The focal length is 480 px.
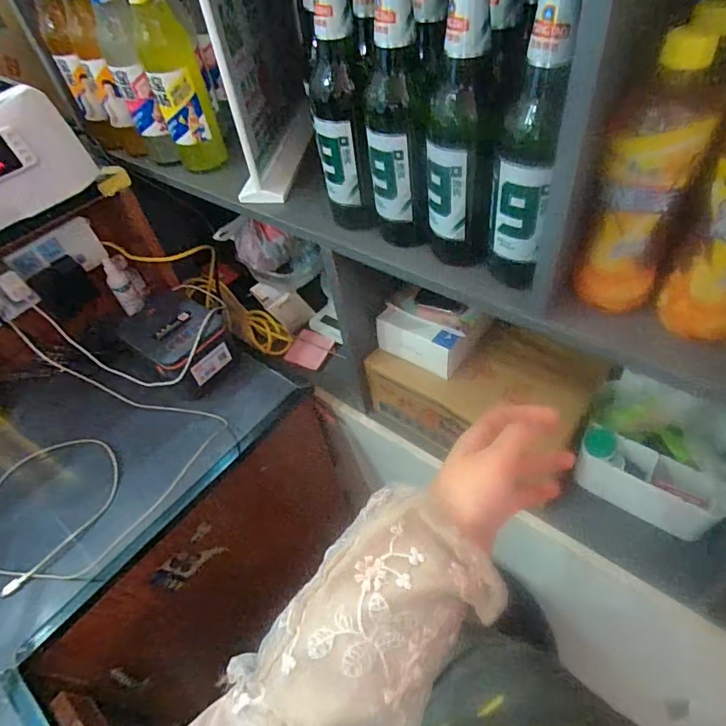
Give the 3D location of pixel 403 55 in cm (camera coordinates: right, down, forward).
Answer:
(3.6, -26.8, 40.9)

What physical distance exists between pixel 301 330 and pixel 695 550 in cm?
73.9

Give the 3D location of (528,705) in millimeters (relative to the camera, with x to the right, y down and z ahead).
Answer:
(165, 336, 484)

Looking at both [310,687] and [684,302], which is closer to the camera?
[310,687]

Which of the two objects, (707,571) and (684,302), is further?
(707,571)

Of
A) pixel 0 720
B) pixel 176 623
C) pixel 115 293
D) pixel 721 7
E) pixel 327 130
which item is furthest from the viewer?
pixel 115 293

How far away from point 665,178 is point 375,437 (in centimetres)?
63.2

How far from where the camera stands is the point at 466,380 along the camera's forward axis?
0.707 m

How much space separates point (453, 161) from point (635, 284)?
19.0 cm

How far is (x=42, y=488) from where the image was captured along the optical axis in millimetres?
778

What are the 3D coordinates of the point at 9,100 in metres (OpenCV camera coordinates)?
(-0.420, -0.315, 0.582)

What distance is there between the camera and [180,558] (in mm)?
757

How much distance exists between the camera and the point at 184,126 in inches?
25.98

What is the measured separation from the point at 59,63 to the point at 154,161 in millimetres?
178

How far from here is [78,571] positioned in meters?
0.670

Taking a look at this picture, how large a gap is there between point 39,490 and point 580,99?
2.876 feet

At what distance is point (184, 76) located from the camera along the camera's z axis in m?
0.611

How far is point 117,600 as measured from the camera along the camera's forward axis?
724 millimetres

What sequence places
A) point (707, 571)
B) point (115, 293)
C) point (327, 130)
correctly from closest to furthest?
1. point (327, 130)
2. point (707, 571)
3. point (115, 293)

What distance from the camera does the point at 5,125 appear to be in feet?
1.922

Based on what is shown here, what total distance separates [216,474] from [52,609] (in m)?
0.247

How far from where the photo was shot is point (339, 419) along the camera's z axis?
0.881m

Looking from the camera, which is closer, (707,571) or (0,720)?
(0,720)
